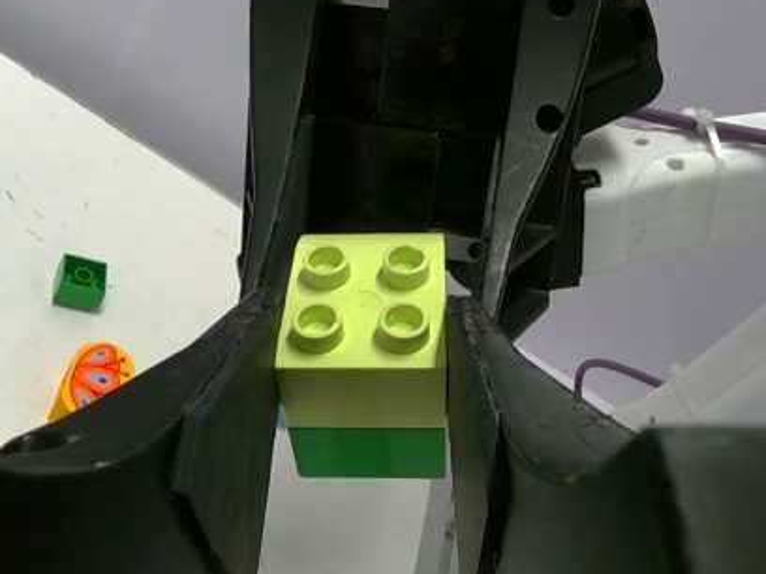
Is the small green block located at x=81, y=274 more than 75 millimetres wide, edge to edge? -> no
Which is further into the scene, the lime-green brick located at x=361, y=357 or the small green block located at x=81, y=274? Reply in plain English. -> The small green block is the more distant one.
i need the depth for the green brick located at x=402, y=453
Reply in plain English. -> The camera is 151 millimetres from the green brick located at x=402, y=453.
